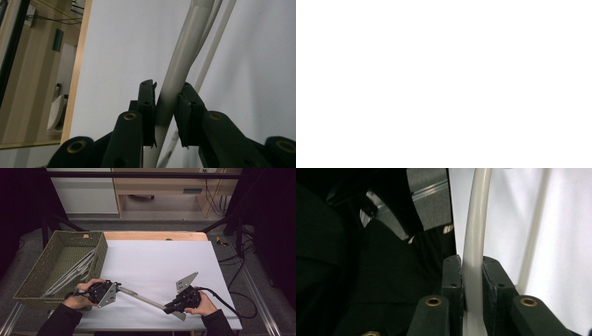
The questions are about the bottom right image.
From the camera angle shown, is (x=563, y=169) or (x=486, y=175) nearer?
(x=486, y=175)

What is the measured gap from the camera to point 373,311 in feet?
0.899

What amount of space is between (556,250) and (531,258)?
0.085ft

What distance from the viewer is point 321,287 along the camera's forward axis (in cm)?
27.0

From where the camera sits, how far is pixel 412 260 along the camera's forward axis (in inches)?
13.34

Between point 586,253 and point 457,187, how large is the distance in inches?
8.24

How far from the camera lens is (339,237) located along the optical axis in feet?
1.042

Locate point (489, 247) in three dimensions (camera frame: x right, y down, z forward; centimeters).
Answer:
(5.6, -0.5, 23.2)

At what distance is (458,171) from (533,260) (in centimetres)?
21.6

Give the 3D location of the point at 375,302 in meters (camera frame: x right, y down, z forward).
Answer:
(-0.100, 0.075, 0.281)

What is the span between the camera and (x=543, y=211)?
0.746 ft

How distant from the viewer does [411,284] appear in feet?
0.997

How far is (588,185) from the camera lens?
0.219 metres

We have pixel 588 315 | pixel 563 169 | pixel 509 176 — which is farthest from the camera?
pixel 509 176

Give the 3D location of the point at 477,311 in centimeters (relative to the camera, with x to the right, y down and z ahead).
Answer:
(1.5, 2.7, 8.4)

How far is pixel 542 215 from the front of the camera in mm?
224

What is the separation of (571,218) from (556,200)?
3.3 centimetres

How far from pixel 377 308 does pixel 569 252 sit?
0.834ft

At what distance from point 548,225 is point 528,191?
64mm

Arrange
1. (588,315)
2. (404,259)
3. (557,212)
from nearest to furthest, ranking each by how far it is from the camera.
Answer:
(588,315) < (557,212) < (404,259)

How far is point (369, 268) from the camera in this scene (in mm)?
318

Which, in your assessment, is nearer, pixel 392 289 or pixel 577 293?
pixel 577 293

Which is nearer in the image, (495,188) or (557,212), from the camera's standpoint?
(557,212)
